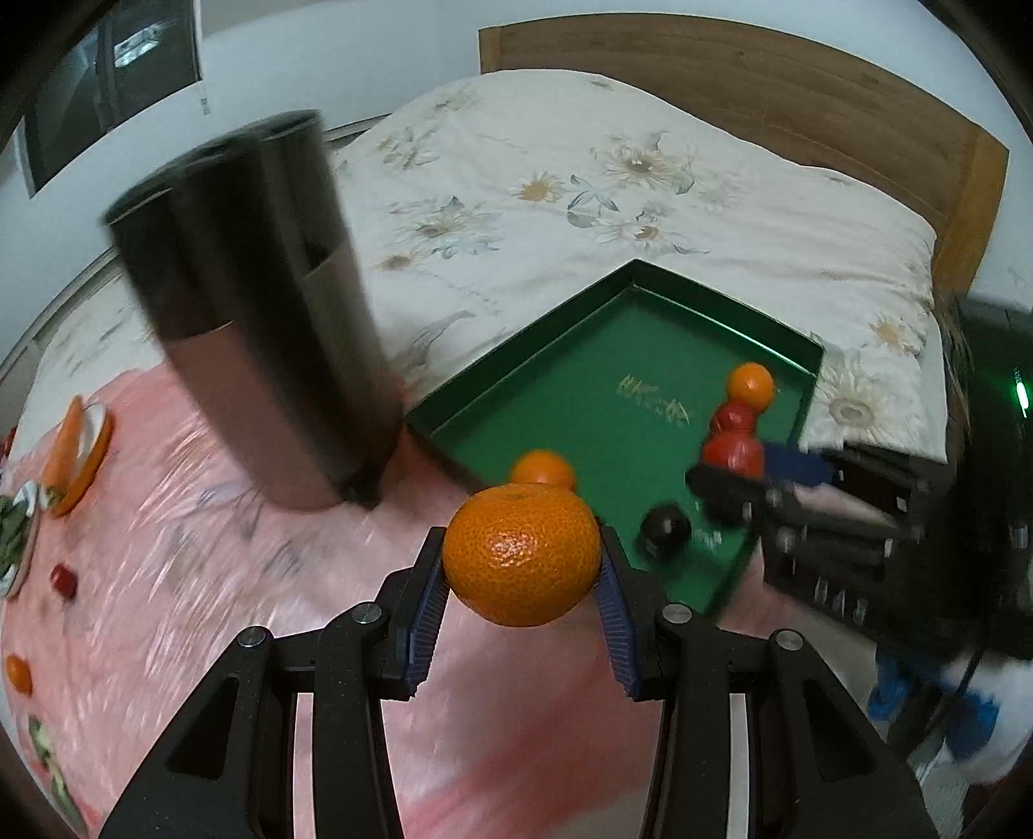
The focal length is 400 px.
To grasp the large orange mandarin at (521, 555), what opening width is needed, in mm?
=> Approximately 44 millimetres.
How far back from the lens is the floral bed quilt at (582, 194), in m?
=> Approximately 0.530 metres.
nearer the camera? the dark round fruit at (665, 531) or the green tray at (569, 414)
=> The nearer one is the dark round fruit.
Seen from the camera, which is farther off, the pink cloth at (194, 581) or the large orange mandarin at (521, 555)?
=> It's the pink cloth.
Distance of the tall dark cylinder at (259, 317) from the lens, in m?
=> Roughly 0.143 metres.
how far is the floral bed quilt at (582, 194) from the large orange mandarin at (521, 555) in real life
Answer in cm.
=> Estimated: 60.3 centimetres.
